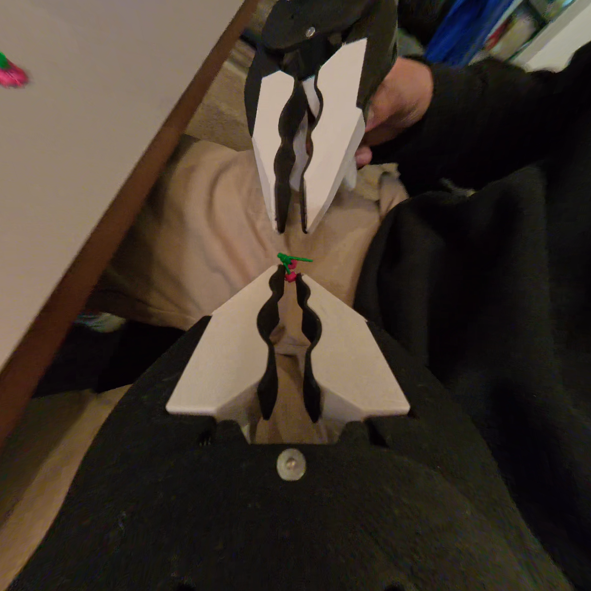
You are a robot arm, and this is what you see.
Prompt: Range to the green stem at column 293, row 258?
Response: 14.3 cm

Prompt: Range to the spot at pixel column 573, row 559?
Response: 10.0 cm

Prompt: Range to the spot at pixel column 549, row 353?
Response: 10.7 cm

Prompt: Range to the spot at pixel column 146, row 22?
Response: 16.8 cm

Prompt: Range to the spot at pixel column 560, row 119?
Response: 21.1 cm

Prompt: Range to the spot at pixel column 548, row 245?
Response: 13.4 cm

